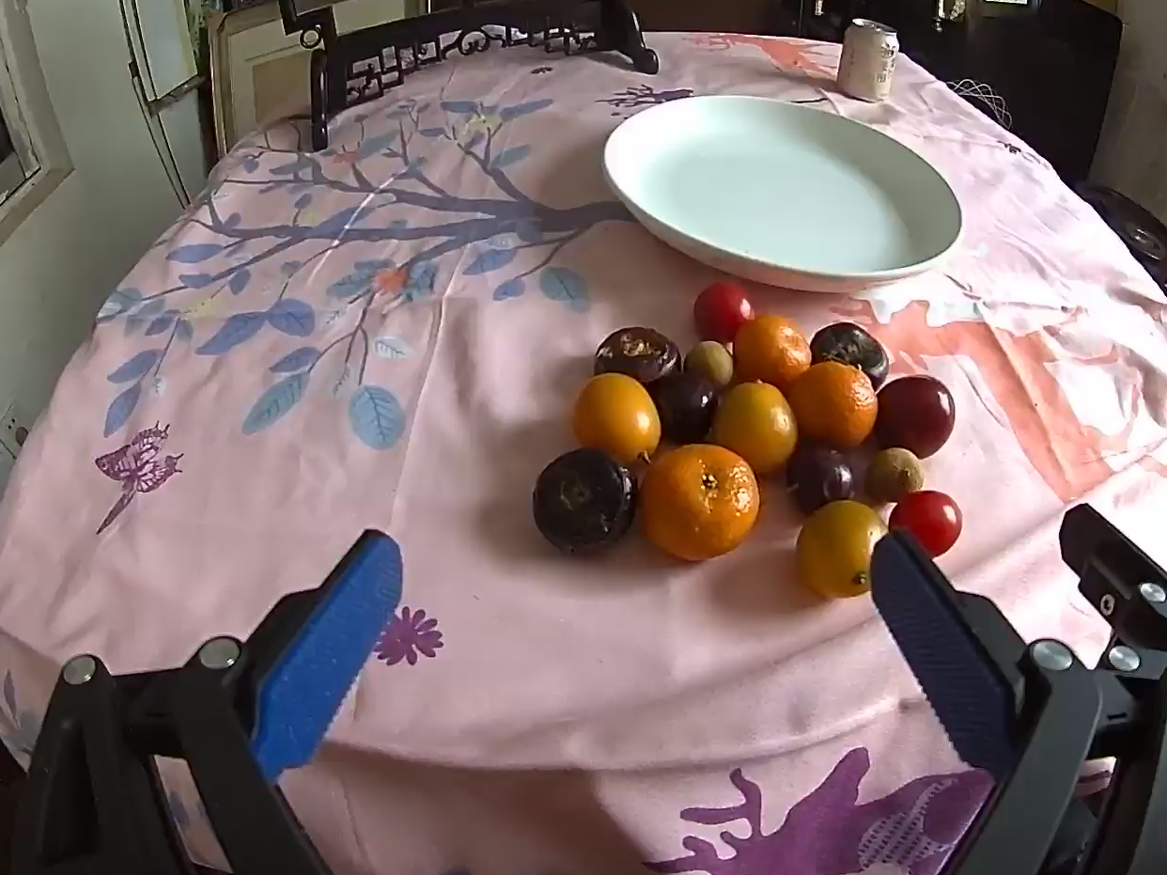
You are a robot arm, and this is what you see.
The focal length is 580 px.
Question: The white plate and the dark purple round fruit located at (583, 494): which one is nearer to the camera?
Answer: dark purple round fruit

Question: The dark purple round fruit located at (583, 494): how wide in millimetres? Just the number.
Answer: 39

